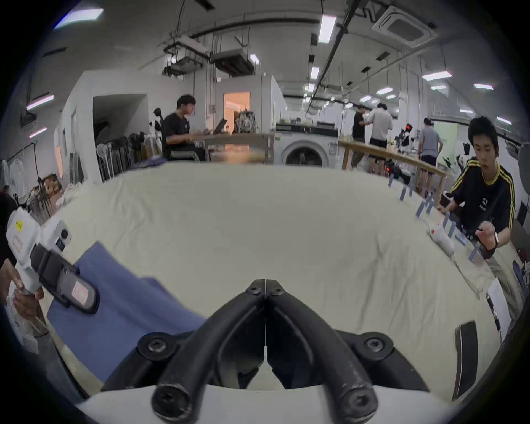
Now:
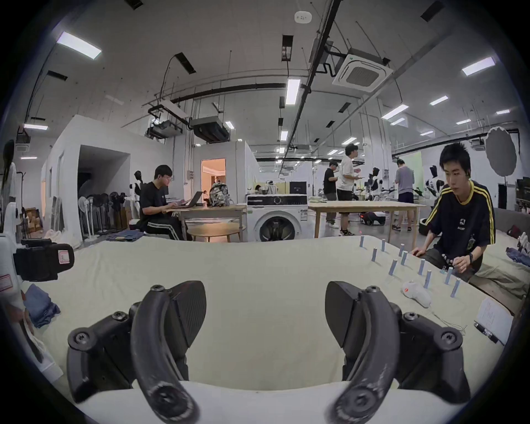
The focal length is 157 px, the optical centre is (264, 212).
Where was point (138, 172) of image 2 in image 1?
[158, 110]
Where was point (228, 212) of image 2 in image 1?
[254, 139]
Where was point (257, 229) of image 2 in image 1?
[284, 158]
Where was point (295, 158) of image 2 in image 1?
[324, 99]
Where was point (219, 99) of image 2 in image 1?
[242, 33]
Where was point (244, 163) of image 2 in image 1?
[270, 96]
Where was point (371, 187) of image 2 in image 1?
[402, 142]
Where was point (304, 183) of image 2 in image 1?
[332, 125]
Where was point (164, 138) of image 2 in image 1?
[183, 74]
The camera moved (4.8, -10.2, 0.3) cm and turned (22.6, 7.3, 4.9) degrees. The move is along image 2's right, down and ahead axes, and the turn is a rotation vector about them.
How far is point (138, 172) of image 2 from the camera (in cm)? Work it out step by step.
Match in image 1: (158, 110)
Lens distortion: too large to triangulate
Depth by eye ≈ 296.9 cm
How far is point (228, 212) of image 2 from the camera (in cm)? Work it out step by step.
Match in image 1: (254, 139)
Lens distortion: too large to triangulate
Depth by eye ≈ 164.7 cm
